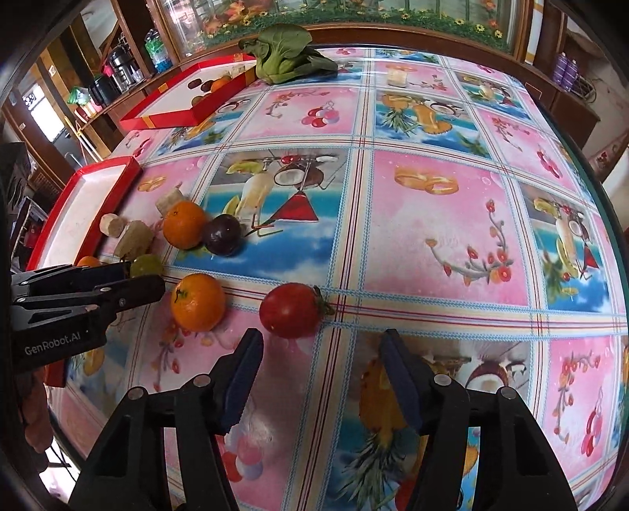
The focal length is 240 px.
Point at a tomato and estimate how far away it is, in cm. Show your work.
Pixel: (293, 309)
Endpoints: (272, 289), (315, 331)
Size in the image = sqrt((315 - 272)^2 + (331 - 289)^2) = 60 px
Physical size ≈ 3.0 cm
Depth = focal length * physical size / size in the image = 240 * 3.0 / 60 = 12.0 cm
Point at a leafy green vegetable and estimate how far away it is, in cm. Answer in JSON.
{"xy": [293, 63], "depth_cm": 25.6}
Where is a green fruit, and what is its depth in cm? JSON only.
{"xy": [147, 265], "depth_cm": 14.5}
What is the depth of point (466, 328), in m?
0.123
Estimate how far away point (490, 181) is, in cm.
16.6
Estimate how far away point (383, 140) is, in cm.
19.5
